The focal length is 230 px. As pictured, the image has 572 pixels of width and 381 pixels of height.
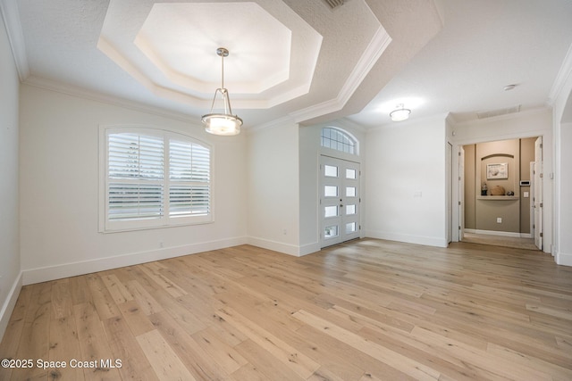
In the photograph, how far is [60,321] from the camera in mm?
2127

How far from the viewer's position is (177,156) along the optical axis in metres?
4.43

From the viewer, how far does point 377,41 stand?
2312 mm

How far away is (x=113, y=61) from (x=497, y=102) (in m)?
6.06

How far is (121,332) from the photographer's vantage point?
197 centimetres

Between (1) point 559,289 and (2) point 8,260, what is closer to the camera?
(2) point 8,260

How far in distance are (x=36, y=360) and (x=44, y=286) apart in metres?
1.83

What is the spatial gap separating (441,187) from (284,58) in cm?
429

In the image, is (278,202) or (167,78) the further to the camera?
(278,202)

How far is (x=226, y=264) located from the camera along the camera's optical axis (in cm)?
387

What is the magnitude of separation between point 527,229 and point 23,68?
10797 millimetres

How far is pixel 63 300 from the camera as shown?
2.55 m

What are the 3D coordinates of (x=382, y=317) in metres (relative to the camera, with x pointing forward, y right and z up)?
(2.21, 0.92, -1.22)

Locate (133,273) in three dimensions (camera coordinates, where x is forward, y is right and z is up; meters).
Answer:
(3.43, -2.28, -1.24)

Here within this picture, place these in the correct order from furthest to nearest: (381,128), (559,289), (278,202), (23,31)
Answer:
(381,128)
(278,202)
(559,289)
(23,31)

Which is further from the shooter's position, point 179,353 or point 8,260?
point 8,260

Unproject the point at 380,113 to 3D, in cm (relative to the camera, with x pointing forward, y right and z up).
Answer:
(498, 205, 167)

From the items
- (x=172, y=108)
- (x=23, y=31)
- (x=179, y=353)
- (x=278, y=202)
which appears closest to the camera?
(x=179, y=353)

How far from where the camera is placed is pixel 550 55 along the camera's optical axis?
2764mm

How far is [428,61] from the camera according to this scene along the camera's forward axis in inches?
114

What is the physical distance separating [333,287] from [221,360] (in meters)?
1.66

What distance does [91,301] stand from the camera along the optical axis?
2.54 m

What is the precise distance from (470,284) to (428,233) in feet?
7.71
